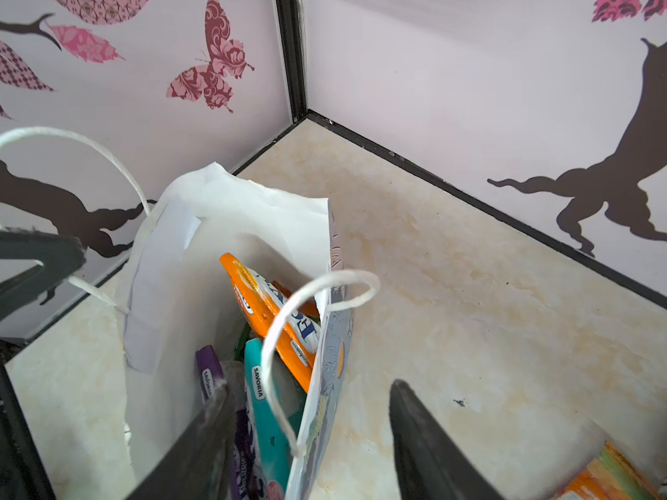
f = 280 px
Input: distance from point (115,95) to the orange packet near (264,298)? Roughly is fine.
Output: 40 centimetres
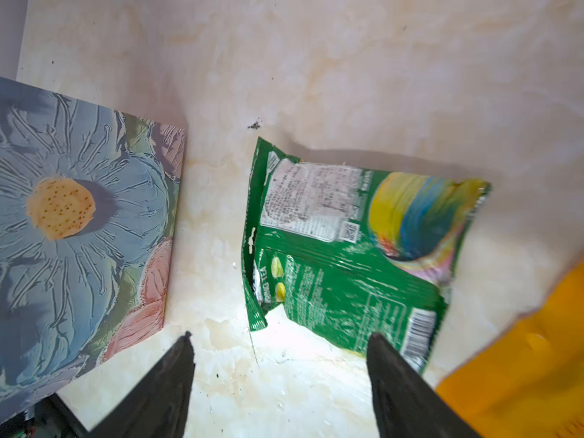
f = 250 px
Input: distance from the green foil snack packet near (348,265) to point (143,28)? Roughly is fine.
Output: 36 centimetres
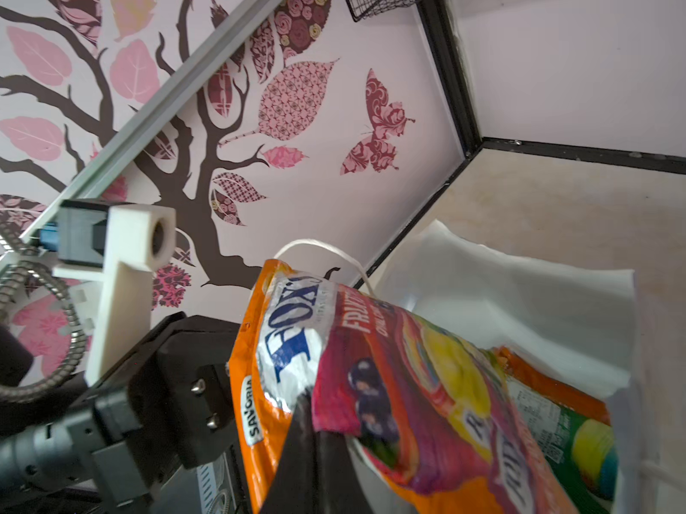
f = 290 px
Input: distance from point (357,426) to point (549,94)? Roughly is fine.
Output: 62 centimetres
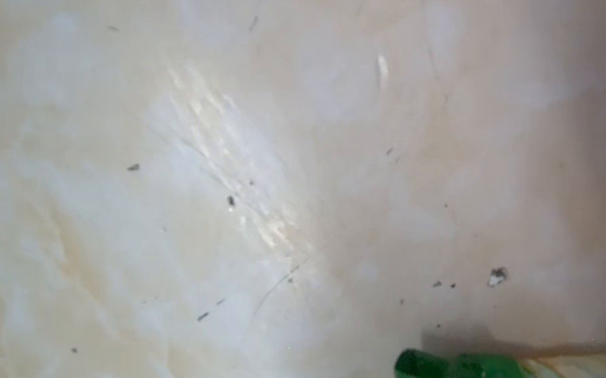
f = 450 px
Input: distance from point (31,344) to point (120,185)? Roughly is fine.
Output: 5 centimetres
